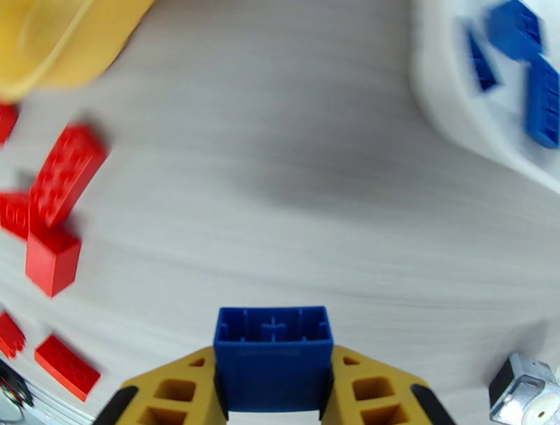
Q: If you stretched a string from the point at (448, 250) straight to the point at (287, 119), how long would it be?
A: 13.0 centimeters
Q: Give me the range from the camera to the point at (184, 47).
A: 14.4 centimeters
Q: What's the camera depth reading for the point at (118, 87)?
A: 14.9 centimeters
